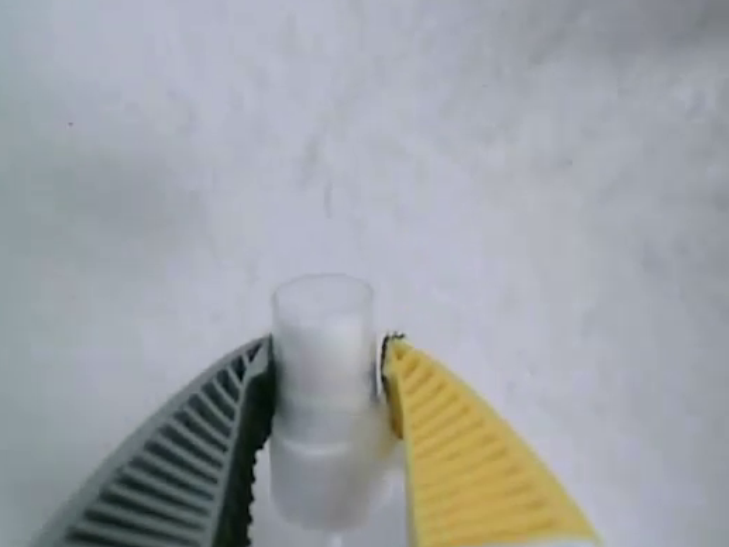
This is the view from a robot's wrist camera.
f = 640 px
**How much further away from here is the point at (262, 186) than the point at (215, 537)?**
Approximately 14.5 centimetres

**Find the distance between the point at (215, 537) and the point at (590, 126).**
Approximately 18.4 centimetres

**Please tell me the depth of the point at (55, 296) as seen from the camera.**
Approximately 24.0 centimetres

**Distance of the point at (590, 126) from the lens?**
Approximately 21.6 centimetres

